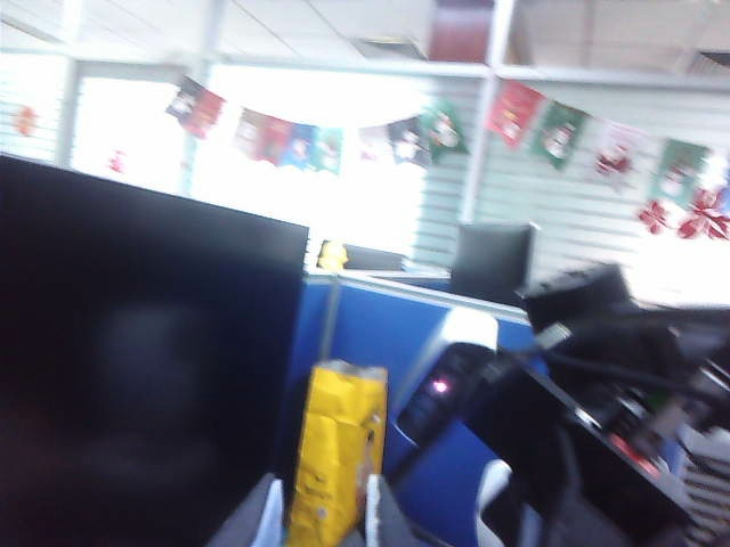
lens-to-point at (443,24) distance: 2.36 meters
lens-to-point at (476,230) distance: 1.05 meters
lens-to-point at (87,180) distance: 0.33 meters
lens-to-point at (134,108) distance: 2.66 meters
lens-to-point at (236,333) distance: 0.49 meters
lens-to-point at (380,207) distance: 2.23 meters
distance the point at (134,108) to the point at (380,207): 1.43 meters
